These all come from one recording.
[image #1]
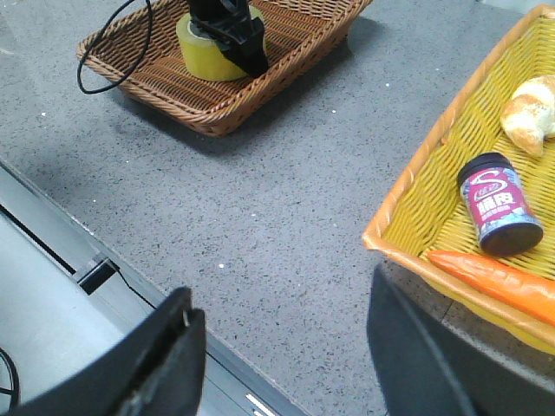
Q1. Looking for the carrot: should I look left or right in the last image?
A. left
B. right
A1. B. right

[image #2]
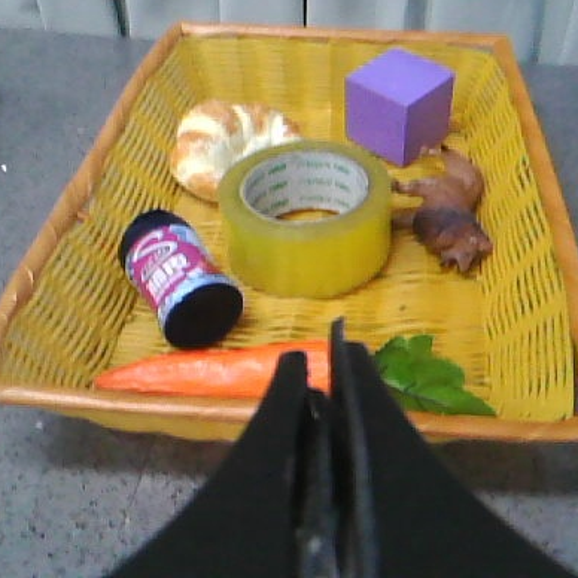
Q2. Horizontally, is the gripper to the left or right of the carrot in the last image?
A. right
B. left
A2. A. right

